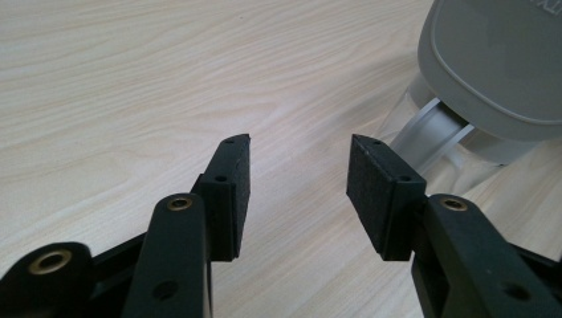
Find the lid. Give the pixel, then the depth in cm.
[497, 60], 11 centimeters
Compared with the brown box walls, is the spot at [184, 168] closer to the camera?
This photo doesn't show any brown box walls.
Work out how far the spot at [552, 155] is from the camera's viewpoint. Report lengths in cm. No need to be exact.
In camera coordinates, the spot at [552, 155] has a depth of 27 centimeters.
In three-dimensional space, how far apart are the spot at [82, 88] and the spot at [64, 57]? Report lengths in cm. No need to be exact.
distance from the spot at [82, 88] to the spot at [64, 57] is roughly 4 centimeters
